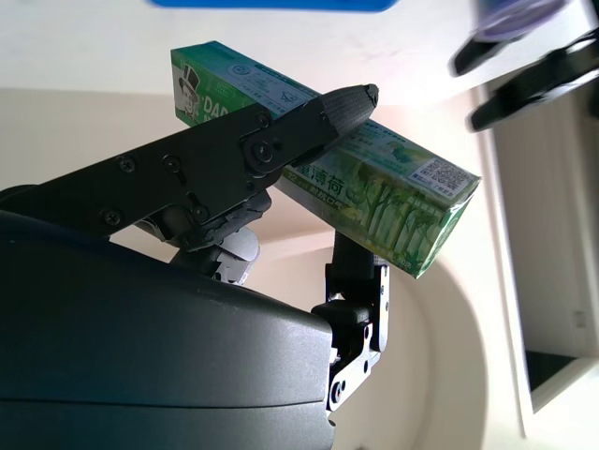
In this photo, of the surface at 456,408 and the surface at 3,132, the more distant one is the surface at 456,408.
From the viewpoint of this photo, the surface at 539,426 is 112.8 centimeters away.
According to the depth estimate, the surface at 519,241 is 127.8 centimeters from the camera.
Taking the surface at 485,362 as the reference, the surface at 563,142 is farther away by 26.7 centimeters.
